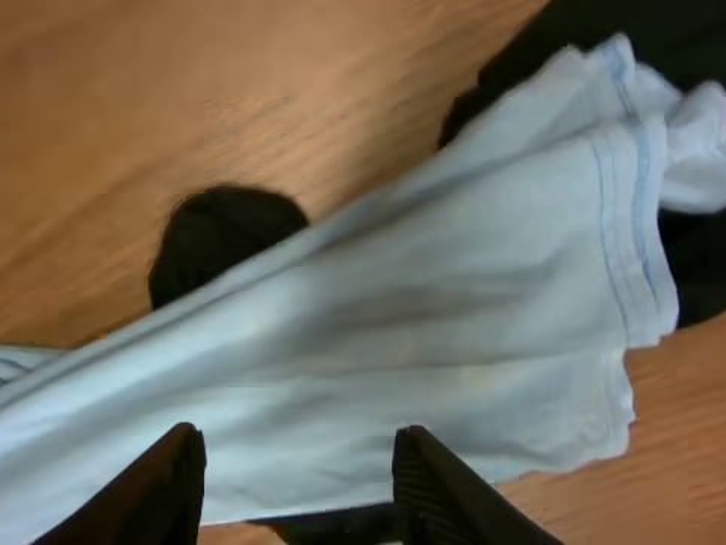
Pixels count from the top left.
[INFO] the black cloth near <705, 40> vertical misalignment, end effector frame: Up by 0.075 m.
[INFO] sideways move to the black cloth near <705, 40>: Right by 0.229 m.
[INFO] end effector to the black cloth near <705, 40> axial: 0.233 m.
